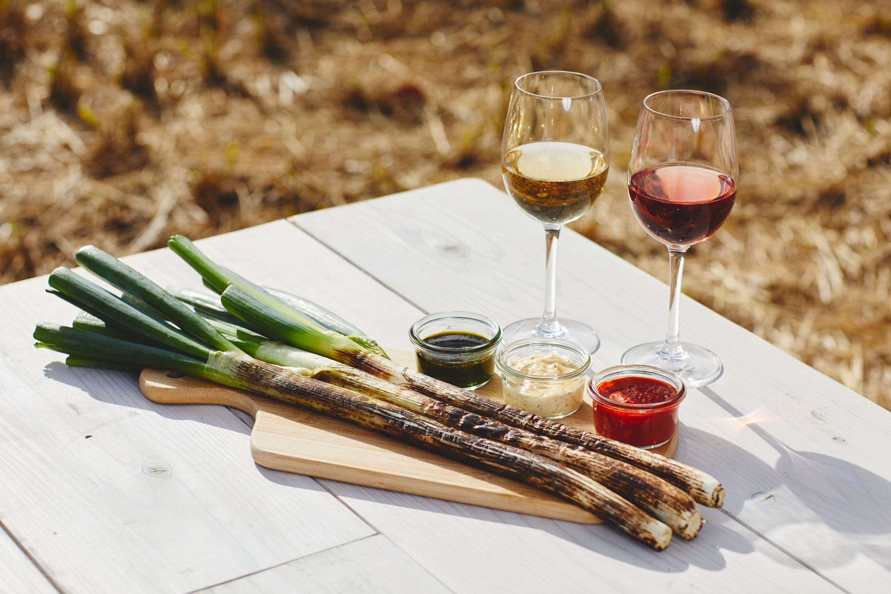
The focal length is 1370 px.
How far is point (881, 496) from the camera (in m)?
0.885
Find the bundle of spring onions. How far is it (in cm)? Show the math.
Location: (360, 386)
Edges: (50, 279), (718, 504)
Apparent span = sqrt((718 - 50)**2 + (504 - 279)**2) = 705 px
True span ~ 48.9 cm
Distance from the camera = focal length * true span / apparent span = 1370 * 48.9 / 705 = 95.0 cm
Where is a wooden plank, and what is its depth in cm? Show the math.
Location: (371, 447)
Edges: (143, 393), (669, 456)
Apparent span = sqrt((669 - 143)**2 + (456 - 393)**2) = 530 px
True span ~ 34.9 cm
Distance from the camera = focal length * true span / apparent span = 1370 * 34.9 / 530 = 90.2 cm
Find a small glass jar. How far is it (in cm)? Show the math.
Location: (636, 415)
Edges: (591, 399), (676, 415)
Apparent span = sqrt((676 - 591)**2 + (415 - 399)**2) = 86 px
True span ~ 5.8 cm
Distance from the camera = focal length * true span / apparent span = 1370 * 5.8 / 86 = 92.4 cm
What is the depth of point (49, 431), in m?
0.946
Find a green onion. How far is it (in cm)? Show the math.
Location: (368, 417)
Edges: (43, 323), (666, 528)
Apparent span = sqrt((666 - 43)**2 + (528 - 323)**2) = 656 px
True span ~ 43.8 cm
Distance from the camera = focal length * true span / apparent span = 1370 * 43.8 / 656 = 91.5 cm
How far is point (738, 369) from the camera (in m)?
1.023
